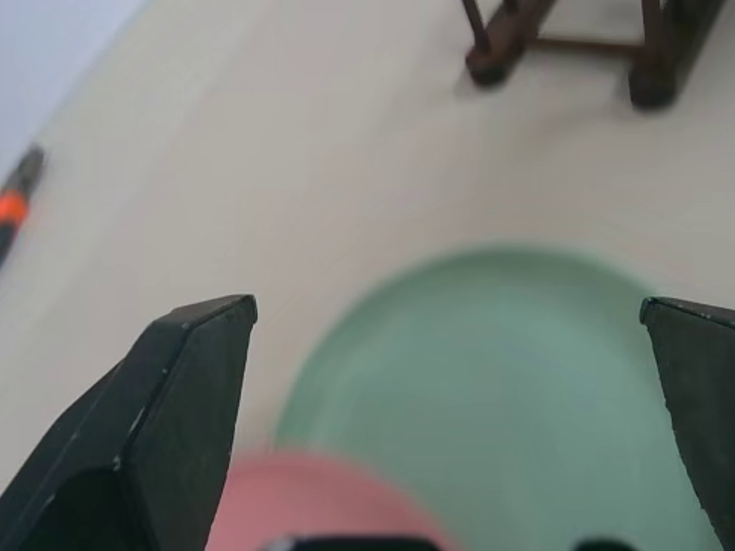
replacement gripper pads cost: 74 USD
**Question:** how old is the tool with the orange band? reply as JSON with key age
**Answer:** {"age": "can't tell from the photo"}

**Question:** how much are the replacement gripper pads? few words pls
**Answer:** 74 USD

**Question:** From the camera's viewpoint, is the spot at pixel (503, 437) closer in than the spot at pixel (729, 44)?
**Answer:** Yes.

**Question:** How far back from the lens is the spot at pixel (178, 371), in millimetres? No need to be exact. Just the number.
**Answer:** 72

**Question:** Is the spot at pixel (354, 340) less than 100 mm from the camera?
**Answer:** No.

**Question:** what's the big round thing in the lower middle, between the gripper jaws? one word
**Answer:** Plate

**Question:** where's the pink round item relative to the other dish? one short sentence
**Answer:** It's at the lower left of the green plate, partly overlapping it in view.

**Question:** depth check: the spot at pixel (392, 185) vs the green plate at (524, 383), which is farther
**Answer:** spot at pixel (392, 185)

